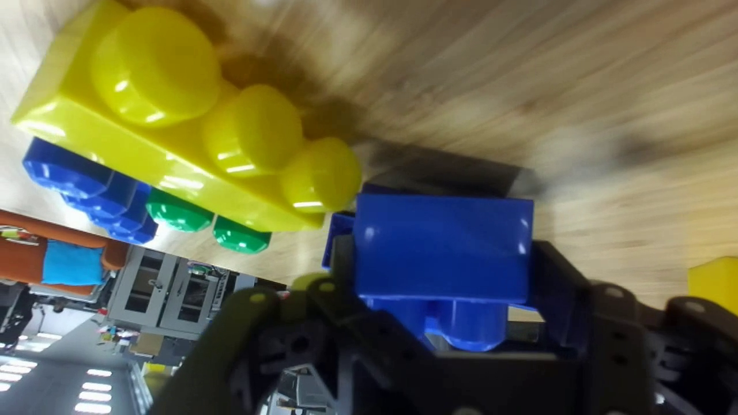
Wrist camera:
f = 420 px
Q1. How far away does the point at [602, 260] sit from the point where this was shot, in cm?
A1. 24.5

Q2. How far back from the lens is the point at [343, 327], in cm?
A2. 9.7

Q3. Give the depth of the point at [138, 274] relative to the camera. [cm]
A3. 423.0

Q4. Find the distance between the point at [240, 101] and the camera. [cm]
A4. 12.7

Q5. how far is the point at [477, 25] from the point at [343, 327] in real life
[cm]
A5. 7.6

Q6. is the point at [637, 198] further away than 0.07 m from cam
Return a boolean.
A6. true

